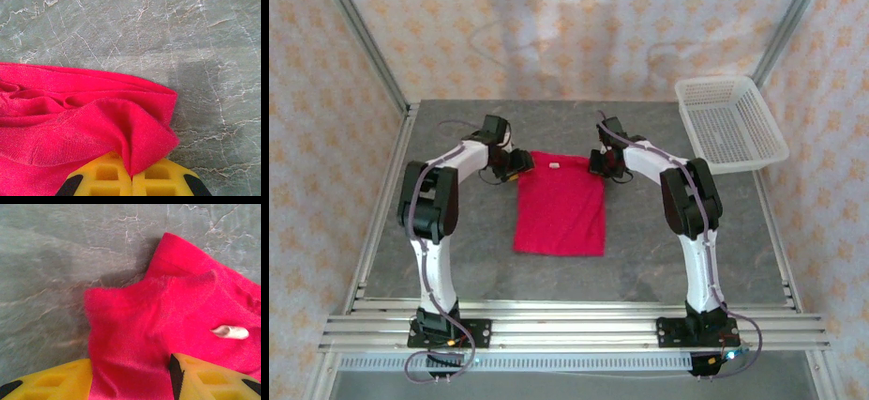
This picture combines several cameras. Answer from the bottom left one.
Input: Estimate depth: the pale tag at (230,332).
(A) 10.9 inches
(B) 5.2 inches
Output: B
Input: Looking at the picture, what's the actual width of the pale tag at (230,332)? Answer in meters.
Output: 0.011 meters
